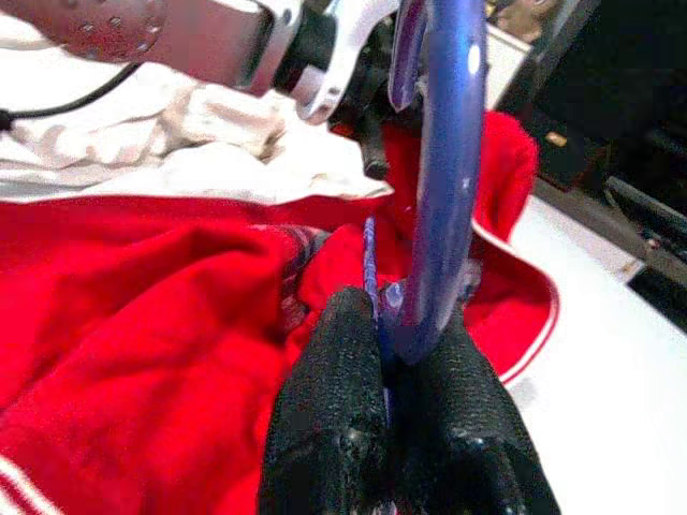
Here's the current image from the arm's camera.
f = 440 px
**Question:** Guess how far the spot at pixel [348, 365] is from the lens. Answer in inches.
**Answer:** approximately 2.5 inches

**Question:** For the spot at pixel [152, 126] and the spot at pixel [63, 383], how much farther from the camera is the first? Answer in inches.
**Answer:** approximately 7.7 inches

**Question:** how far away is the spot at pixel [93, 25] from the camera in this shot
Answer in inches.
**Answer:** approximately 7.0 inches

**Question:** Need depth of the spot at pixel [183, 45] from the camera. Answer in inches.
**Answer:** approximately 7.9 inches

